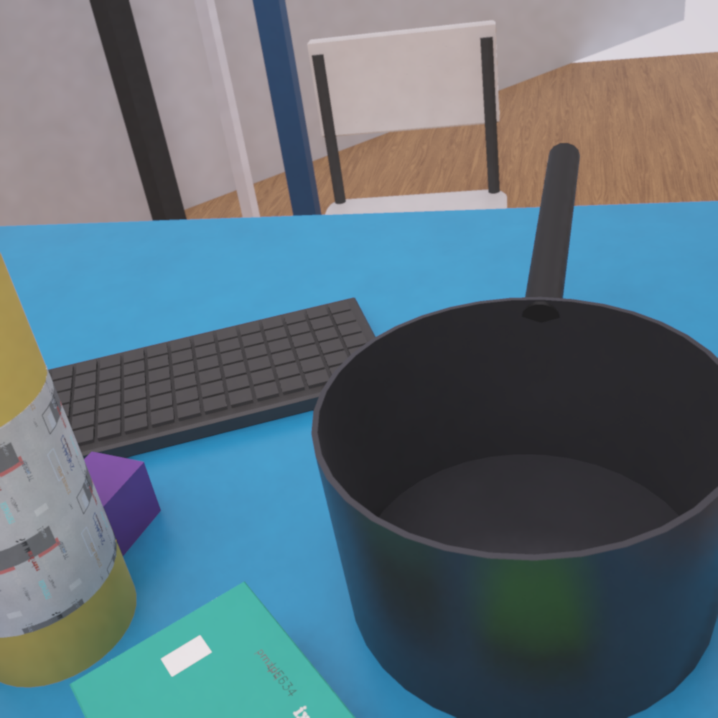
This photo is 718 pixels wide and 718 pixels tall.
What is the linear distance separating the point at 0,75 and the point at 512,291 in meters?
2.699

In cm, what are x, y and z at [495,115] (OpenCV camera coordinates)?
(31.3, -55.6, 193.7)

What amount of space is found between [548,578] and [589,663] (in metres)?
0.058

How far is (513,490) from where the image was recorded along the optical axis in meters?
0.512

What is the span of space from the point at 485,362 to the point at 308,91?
3325mm

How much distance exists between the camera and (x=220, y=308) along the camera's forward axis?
0.765 metres

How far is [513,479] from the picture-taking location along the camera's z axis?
0.519 meters

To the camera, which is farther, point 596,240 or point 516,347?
point 596,240

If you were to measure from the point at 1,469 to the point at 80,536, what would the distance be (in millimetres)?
64

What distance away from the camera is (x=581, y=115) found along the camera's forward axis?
378.2 cm

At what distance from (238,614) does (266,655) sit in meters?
0.029

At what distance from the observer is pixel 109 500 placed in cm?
49.7

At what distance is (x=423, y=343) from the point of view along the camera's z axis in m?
0.486

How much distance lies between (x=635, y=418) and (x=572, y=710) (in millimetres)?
175

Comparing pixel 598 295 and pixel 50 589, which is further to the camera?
pixel 598 295

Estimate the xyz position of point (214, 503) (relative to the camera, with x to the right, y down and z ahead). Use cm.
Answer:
(-9.3, 9.3, 54.4)

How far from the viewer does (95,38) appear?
3.016 m

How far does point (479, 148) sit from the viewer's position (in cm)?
361.1

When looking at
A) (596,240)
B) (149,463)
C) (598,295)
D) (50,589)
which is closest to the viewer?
(50,589)

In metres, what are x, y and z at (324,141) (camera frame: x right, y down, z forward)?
(-0.154, -0.966, 3.753)

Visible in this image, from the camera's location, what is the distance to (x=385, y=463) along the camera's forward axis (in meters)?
0.501

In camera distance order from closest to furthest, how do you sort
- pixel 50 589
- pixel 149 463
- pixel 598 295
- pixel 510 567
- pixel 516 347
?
pixel 510 567, pixel 50 589, pixel 516 347, pixel 149 463, pixel 598 295

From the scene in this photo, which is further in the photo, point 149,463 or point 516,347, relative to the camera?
point 149,463
